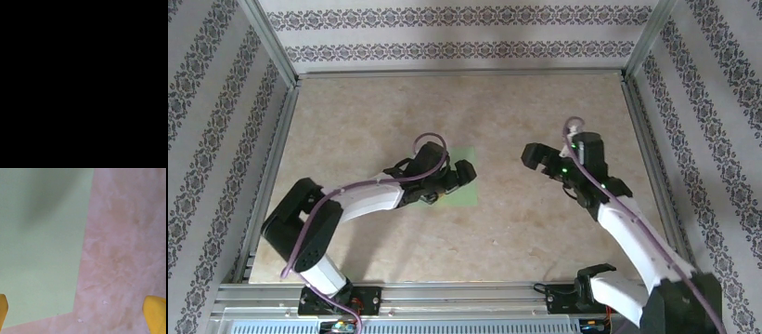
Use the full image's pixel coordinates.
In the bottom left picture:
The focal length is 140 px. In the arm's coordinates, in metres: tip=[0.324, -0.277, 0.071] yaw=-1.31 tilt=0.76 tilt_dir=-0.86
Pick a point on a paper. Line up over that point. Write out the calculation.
Paper: at (28, 244)
Spot straight below the gripper: (37, 279)
Error right in the image ≈ -0.008 m
Error up in the image ≈ 0.036 m
Image right, in the arm's axes = (cos(yaw), sin(yaw)) = (cos(-1.31), sin(-1.31)) = (0.258, -0.966)
Image up, in the arm's axes = (-sin(yaw), cos(yaw)) = (0.966, 0.258)
Move = error right × image right + error up × image up = -0.008 × (0.258, -0.966) + 0.036 × (0.966, 0.258) = (0.033, 0.017) m
Target = tip + move = (0.324, -0.277) + (0.033, 0.017) = (0.357, -0.260) m
Distance to move = √(0.033² + 0.017²) = 0.037 m
Lined up to begin with (within 0.02 m)? 0.037 ≥ 0.02, so no
